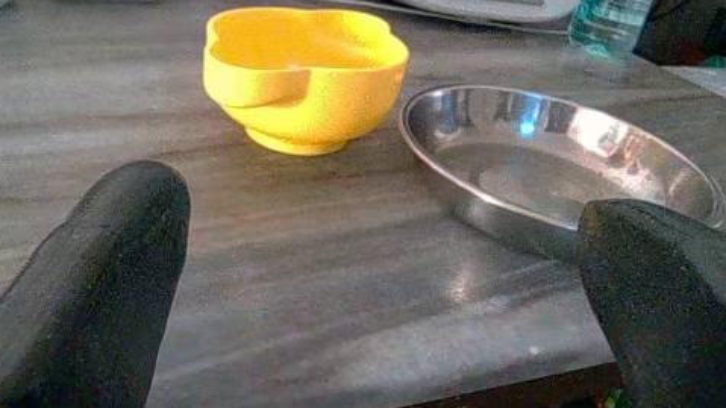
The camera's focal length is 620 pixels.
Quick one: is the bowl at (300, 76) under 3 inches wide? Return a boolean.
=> False
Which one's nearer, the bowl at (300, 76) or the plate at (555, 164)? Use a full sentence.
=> In the depth comparison of the bowl at (300, 76) and the plate at (555, 164), the closer one is the bowl.
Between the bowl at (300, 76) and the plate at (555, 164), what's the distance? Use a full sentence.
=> The bowl at (300, 76) and the plate at (555, 164) are 162 millimetres apart.
